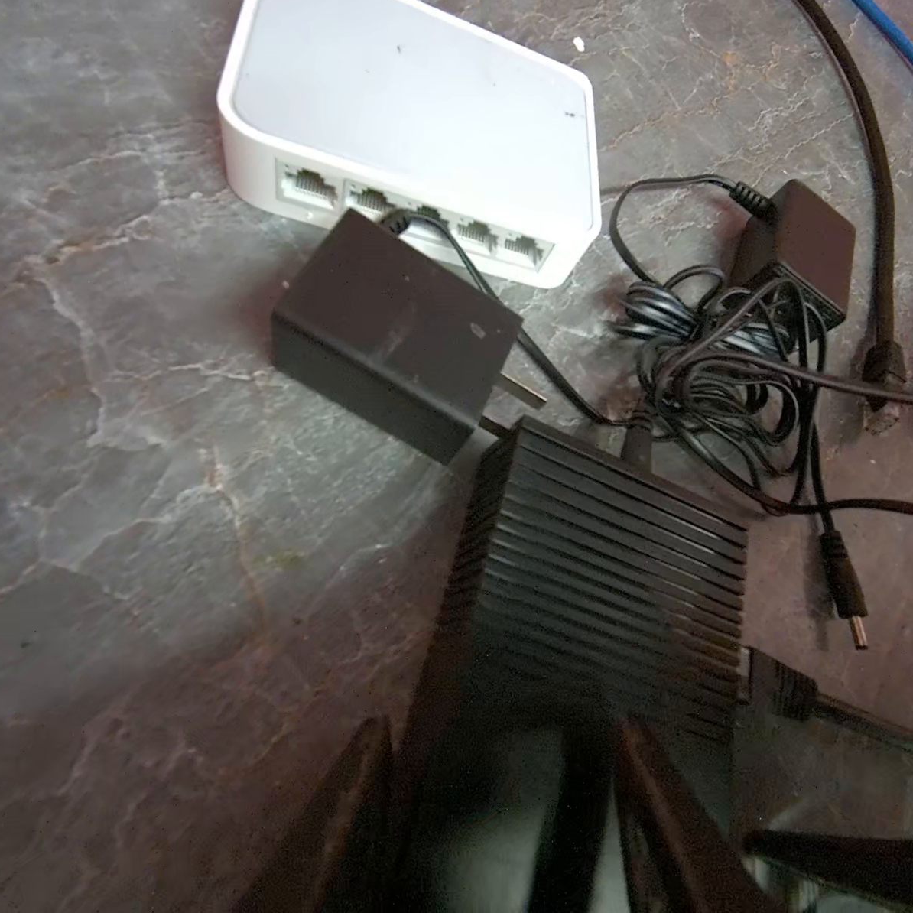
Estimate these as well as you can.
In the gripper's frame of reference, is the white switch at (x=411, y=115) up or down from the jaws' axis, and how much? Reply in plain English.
For the arm to point straight at the white switch at (x=411, y=115), its up/down shift in the gripper frame is 0.101 m up.

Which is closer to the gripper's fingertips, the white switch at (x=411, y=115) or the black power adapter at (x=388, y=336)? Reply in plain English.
Relative to the fingertips, the closer of the white switch at (x=411, y=115) and the black power adapter at (x=388, y=336) is the black power adapter.

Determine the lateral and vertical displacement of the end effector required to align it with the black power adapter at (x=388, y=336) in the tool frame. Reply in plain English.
To center the black power adapter at (x=388, y=336) on the tool axis, the gripper moves 0.024 m to the left and 0.057 m up.

